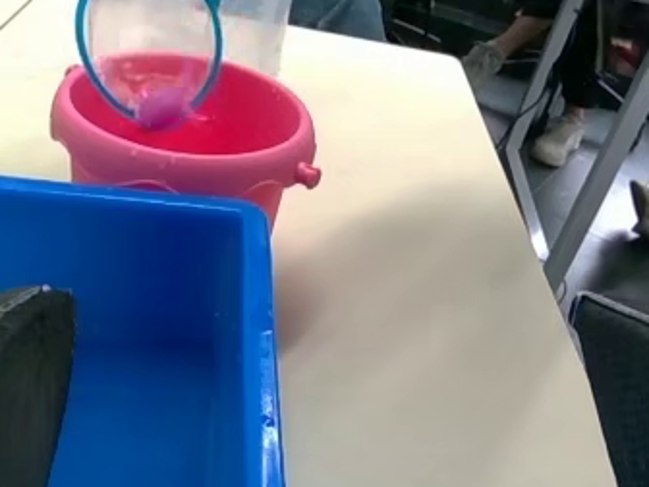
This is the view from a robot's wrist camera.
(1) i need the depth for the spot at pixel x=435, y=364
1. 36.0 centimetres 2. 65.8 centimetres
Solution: 1
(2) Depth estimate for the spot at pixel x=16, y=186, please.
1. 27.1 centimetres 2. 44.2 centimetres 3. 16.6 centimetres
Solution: 1
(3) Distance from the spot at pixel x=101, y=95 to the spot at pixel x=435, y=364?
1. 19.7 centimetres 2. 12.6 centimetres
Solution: 1
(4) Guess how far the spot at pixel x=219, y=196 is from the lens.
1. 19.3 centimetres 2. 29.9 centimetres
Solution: 2
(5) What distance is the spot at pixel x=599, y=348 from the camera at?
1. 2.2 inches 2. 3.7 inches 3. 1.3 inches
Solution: 2
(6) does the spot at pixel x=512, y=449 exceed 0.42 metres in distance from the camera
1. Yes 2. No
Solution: 2
